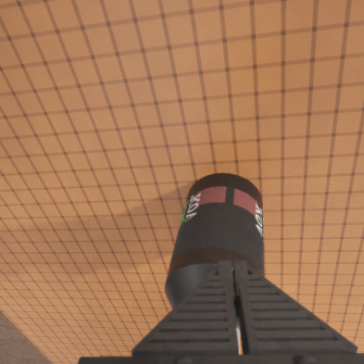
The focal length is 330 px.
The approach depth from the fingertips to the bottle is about 4 cm.
